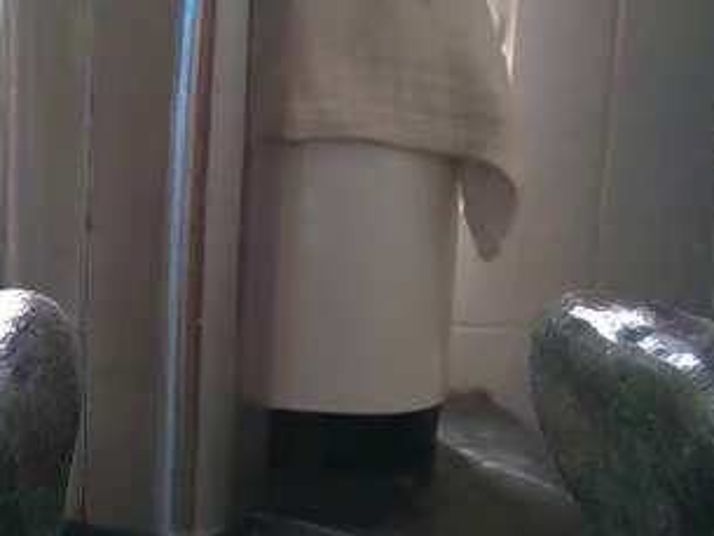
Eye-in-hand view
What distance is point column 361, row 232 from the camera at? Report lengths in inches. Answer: 19.0 inches
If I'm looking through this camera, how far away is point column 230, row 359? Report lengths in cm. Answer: 37.3 centimetres
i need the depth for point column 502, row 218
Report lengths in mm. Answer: 478 millimetres
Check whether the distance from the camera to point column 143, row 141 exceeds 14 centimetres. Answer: yes
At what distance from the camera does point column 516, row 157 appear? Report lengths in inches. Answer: 18.4 inches
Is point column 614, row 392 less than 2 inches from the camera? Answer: no
